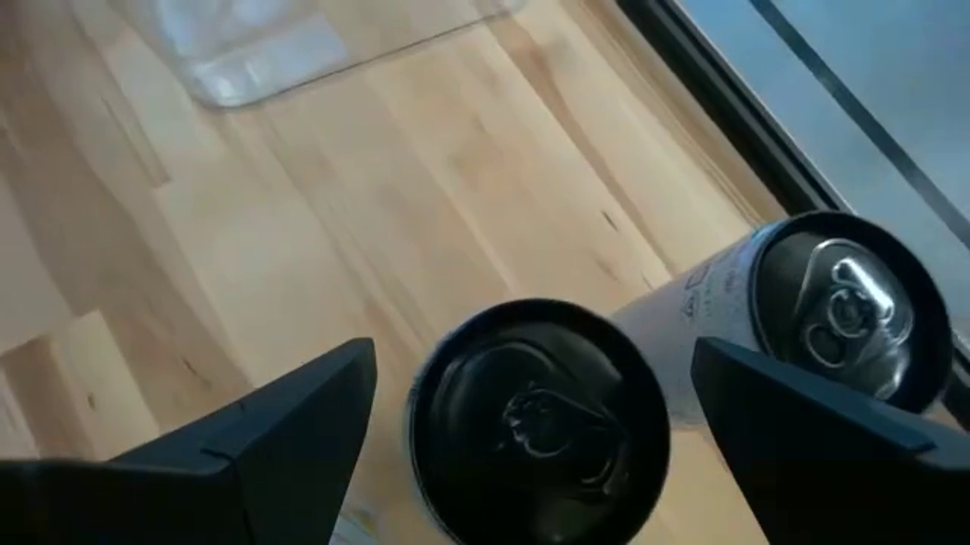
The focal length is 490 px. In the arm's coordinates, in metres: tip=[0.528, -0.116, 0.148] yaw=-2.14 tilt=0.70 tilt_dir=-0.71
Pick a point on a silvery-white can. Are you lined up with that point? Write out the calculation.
Silvery-white can: pixel (816, 294)
Where the gripper would land if lowered straight down: (541, 355)
Error right in the picture ≈ 0.070 m
Error up in the picture ≈ 0.017 m
Picture right, in the arm's axes = (cos(yaw), sin(yaw)) = (cos(-2.14), sin(-2.14)) = (-0.539, -0.842)
Picture up, in the arm's axes = (-sin(yaw), cos(yaw)) = (0.842, -0.539)
Move = error right × picture right + error up × picture up = 0.070 × (-0.539, -0.842) + 0.017 × (0.842, -0.539) = (-0.023, -0.068) m
Target = tip + move = (0.528, -0.116) + (-0.023, -0.068) = (0.505, -0.184) m
Length of the move = √((-0.023)² + (-0.068)²) = 0.072 m
Lined up (within 0.02 m)? 0.072 ≥ 0.02, so no
